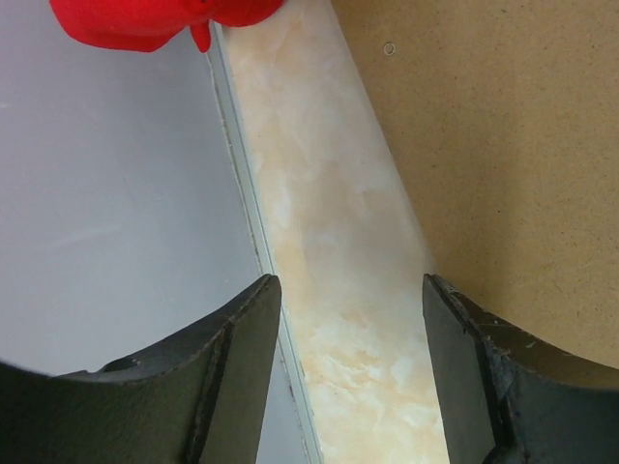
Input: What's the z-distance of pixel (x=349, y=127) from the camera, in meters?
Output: 0.145 m
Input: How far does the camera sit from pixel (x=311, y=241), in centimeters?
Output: 17.4 cm
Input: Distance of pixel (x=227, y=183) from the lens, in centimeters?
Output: 25.3 cm
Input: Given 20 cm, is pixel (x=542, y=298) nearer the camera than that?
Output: Yes
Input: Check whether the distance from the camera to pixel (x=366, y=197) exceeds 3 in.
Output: Yes
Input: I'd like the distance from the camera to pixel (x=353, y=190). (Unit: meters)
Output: 0.151 m
